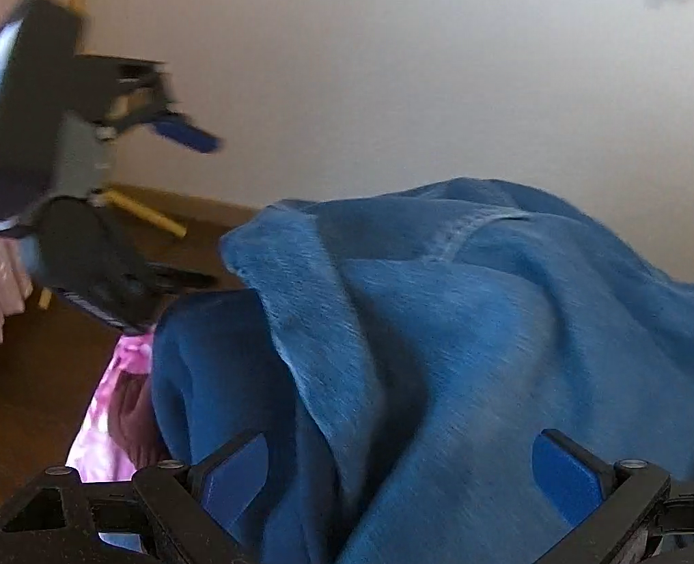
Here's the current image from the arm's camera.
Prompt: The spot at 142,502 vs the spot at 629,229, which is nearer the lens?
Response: The spot at 142,502

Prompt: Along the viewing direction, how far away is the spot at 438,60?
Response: 110.9 centimetres

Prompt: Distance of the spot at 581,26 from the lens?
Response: 98.2 centimetres

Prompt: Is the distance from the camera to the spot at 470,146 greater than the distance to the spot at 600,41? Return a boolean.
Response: True

